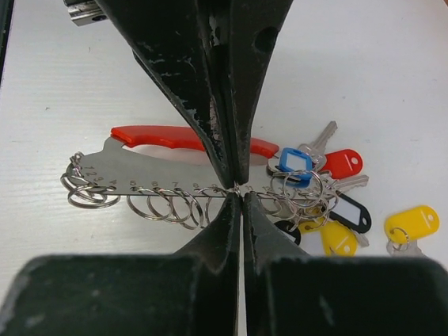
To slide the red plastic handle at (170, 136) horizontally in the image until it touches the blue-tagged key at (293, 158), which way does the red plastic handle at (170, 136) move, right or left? right
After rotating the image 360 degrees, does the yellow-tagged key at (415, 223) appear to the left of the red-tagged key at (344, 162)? no
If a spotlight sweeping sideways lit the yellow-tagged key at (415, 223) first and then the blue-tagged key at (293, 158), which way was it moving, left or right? left
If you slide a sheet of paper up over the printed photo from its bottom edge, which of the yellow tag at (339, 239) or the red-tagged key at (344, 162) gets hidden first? the yellow tag
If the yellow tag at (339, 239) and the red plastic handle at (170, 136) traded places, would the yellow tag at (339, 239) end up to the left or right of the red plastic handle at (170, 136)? left
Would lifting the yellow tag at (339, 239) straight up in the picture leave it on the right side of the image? yes
